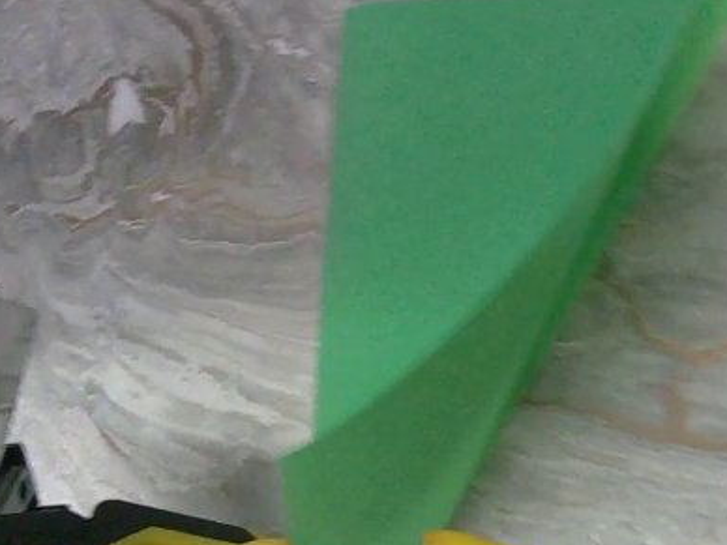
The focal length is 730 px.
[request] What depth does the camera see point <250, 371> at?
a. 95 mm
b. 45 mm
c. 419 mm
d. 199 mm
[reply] d. 199 mm
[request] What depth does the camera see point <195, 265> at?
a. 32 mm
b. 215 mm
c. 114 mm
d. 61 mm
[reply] b. 215 mm
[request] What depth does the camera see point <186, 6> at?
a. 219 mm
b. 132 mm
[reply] a. 219 mm
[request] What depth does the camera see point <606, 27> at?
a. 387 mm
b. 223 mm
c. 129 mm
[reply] c. 129 mm
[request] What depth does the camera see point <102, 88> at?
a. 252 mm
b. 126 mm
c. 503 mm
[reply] a. 252 mm
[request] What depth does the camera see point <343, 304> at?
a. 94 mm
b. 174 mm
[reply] b. 174 mm
